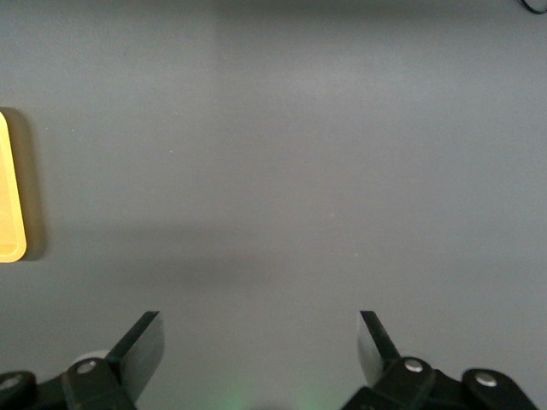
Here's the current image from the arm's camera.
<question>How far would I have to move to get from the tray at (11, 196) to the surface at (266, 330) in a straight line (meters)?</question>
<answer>Approximately 0.491 m.</answer>
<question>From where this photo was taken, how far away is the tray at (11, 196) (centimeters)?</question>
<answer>Approximately 53.5 cm.</answer>
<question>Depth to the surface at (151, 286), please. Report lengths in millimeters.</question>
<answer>Approximately 603 mm.</answer>
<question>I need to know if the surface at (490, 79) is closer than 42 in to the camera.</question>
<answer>Yes.</answer>
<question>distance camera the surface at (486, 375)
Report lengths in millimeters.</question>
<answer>Approximately 98 mm.</answer>
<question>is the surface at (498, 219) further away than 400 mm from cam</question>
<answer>Yes.</answer>
